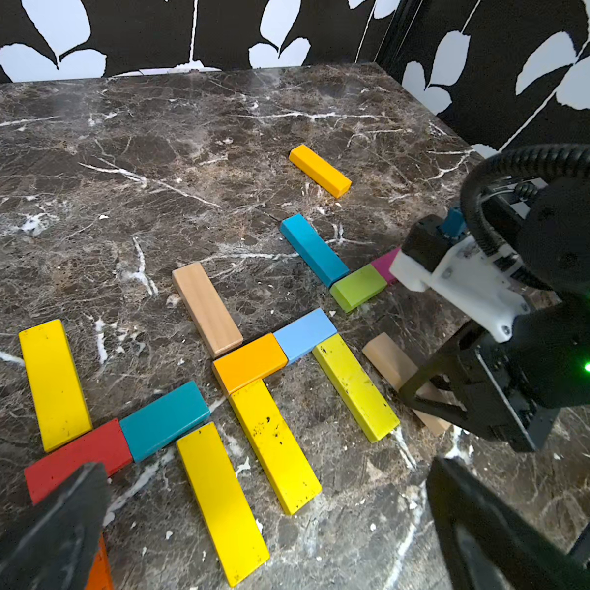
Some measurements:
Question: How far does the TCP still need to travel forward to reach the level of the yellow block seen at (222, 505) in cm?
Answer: approximately 7.6 cm

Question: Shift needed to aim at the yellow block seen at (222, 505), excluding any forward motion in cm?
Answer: left 2.7 cm, then down 13.8 cm

